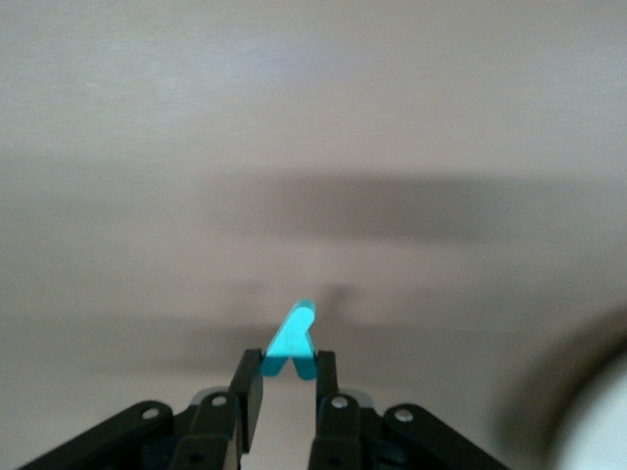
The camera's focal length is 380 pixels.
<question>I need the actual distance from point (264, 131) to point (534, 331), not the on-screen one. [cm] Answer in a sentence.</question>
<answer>Between point (264, 131) and point (534, 331), the distance is 16.8 centimeters.</answer>
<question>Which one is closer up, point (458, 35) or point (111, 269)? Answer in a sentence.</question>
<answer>Comparing point (458, 35) with point (111, 269), the nearer to the camera is point (458, 35).</answer>
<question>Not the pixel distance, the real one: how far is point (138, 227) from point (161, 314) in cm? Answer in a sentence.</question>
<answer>distance from point (138, 227) to point (161, 314) is roughly 4.6 centimeters</answer>
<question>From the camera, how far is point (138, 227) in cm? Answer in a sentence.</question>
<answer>The distance between the lens and point (138, 227) is 18.1 centimeters.</answer>
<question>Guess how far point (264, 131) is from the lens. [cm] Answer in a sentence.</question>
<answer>The picture puts point (264, 131) at a depth of 17.0 centimeters.</answer>
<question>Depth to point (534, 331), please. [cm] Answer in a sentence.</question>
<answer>The estimated depth of point (534, 331) from the camera is 19.4 centimeters.</answer>
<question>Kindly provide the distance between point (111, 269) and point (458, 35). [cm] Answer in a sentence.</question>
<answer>The estimated distance from point (458, 35) to point (111, 269) is 19.3 centimeters.</answer>
